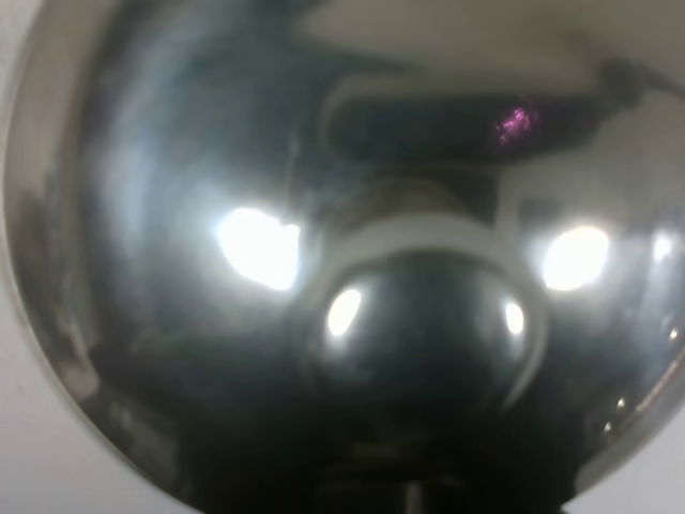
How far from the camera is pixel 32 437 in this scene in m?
0.167

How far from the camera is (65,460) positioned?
6.66 inches

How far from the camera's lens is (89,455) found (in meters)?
0.169

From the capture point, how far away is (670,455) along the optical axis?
0.178 meters

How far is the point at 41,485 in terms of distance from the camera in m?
0.170

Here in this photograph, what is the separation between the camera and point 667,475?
0.180m

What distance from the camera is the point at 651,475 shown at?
0.590 feet

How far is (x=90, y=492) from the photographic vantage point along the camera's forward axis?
17.1 cm
